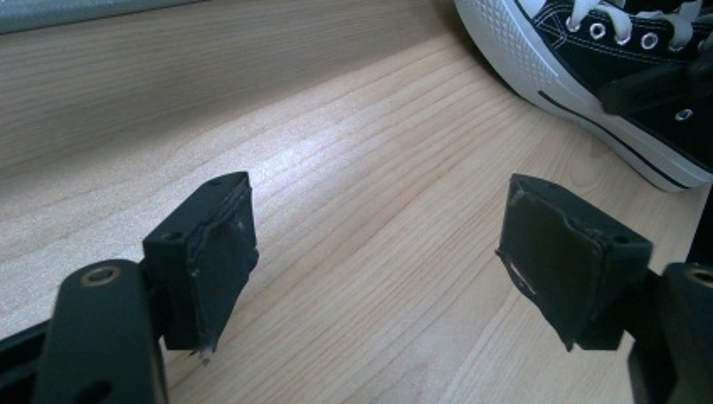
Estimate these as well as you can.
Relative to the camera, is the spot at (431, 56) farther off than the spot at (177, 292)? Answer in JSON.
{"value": true}
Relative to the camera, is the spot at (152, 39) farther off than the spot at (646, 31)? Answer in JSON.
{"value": false}
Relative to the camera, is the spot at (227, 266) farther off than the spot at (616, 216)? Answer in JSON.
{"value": false}
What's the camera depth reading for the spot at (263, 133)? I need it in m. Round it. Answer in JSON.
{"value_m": 0.16}
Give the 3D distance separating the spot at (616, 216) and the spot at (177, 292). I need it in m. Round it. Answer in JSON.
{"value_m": 0.28}
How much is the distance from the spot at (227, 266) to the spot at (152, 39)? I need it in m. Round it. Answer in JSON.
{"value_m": 0.12}
